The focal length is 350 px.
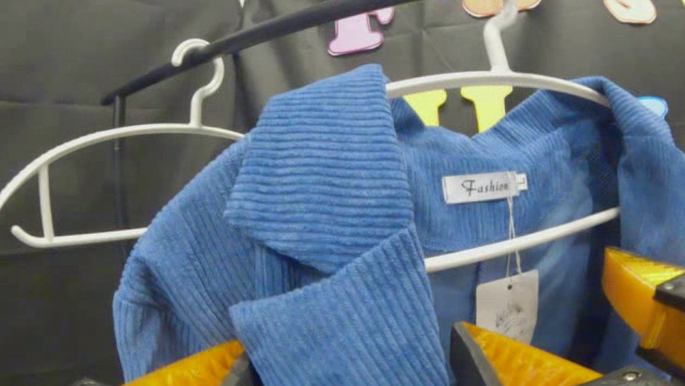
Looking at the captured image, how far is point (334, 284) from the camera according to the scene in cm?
11.5

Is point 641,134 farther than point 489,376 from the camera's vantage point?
Yes

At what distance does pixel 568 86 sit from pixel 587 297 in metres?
0.174

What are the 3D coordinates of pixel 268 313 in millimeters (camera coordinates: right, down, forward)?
(-27, 51, 119)

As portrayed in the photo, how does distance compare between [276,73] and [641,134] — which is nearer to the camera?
[641,134]

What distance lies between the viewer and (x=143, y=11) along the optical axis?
0.854m

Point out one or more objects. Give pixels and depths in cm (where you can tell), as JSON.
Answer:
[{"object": "blue jacket", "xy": [335, 239], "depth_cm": 11.8}, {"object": "bare hanger", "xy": [94, 186]}, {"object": "white hanger", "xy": [496, 76]}]

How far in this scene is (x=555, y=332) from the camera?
204 mm

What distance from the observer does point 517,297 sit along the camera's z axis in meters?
0.193

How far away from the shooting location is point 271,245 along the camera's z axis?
0.399 ft

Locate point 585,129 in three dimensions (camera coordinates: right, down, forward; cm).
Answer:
(17.2, -4.6, 19.8)

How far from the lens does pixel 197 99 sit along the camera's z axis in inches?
12.12

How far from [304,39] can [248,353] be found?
1.127 metres

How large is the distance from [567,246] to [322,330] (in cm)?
18.2

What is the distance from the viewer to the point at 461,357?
0.427ft

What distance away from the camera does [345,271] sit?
0.378ft

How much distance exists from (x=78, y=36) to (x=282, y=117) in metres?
1.021

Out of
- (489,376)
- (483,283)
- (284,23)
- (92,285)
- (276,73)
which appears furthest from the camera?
(276,73)
